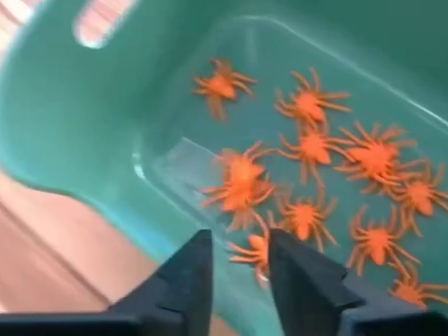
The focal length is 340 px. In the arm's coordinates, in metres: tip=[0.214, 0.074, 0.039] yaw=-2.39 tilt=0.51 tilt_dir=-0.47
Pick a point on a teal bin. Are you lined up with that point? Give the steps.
Teal bin: at (107, 137)
Where the gripper would land: (255, 238)
Offset right in the picture ≈ -0.064 m
Offset up in the picture ≈ 0.045 m
Picture right, in the arm's axes = (cos(yaw), sin(yaw)) = (cos(-2.39), sin(-2.39)) = (-0.731, -0.683)
Picture up, in the arm's axes = (-sin(yaw), cos(yaw)) = (0.683, -0.731)
Move = offset right × picture right + offset up × picture up = -0.064 × (-0.731, -0.683) + 0.045 × (0.683, -0.731) = (0.078, 0.011) m
New position = tip + move = (0.214, 0.074) + (0.078, 0.011) = (0.292, 0.085) m
Length of the move = √(0.078² + 0.011²) = 0.079 m
Lined up (within 0.02 m)? 0.079 ≥ 0.02, so no
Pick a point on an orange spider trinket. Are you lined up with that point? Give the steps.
Orange spider trinket: at (377, 246)
Where the gripper would land: (255, 238)
Offset right in the picture ≈ 0.053 m
Offset up in the picture ≈ -0.003 m
Picture right, in the arm's axes = (cos(yaw), sin(yaw)) = (cos(-2.39), sin(-2.39)) = (-0.731, -0.683)
Picture up, in the arm's axes = (-sin(yaw), cos(yaw)) = (0.683, -0.731)
Move = offset right × picture right + offset up × picture up = 0.053 × (-0.731, -0.683) + (-0.003) × (0.683, -0.731) = (-0.041, -0.034) m
New position = tip + move = (0.214, 0.074) + (-0.041, -0.034) = (0.173, 0.040) m
Length of the move = √((-0.041)² + (-0.034)²) = 0.053 m
Lined up (within 0.02 m)? 0.053 ≥ 0.02, so no
